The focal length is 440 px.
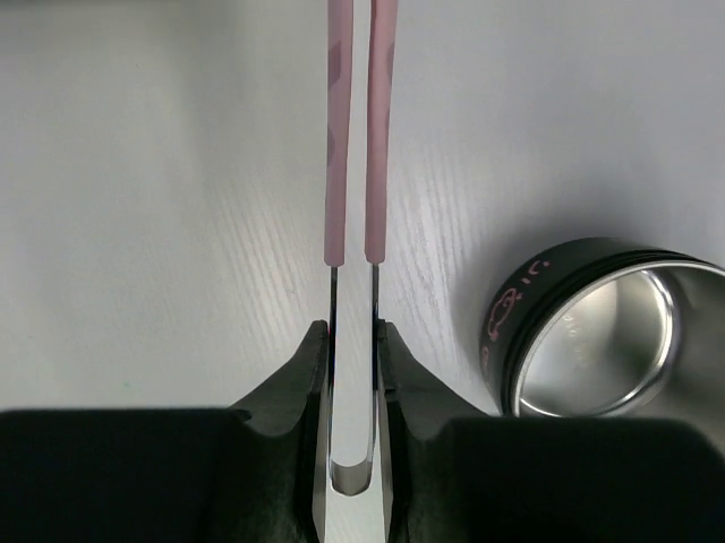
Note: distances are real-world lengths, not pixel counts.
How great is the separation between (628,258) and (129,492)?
198 millimetres

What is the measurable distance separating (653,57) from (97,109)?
10.60 inches

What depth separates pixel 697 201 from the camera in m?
0.229

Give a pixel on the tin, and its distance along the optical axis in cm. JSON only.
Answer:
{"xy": [515, 339], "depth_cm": 19.0}

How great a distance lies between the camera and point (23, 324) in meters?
0.238

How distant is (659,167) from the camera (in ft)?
0.735

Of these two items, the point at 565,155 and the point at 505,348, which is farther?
the point at 565,155

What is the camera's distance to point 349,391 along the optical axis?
25.4 centimetres

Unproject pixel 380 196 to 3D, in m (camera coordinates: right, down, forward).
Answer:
(0.005, -0.025, 0.141)

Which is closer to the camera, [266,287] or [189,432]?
[189,432]

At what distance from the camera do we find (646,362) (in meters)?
0.250

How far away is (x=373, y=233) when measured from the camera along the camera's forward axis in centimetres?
14.3

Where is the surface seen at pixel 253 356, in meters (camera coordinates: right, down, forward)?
(-0.062, 0.045, 0.246)

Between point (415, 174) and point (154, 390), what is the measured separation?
18.8cm

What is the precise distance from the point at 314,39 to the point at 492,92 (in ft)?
0.291

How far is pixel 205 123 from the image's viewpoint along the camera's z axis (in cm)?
21.4

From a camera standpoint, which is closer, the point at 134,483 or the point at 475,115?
the point at 134,483

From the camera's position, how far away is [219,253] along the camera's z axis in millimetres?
231
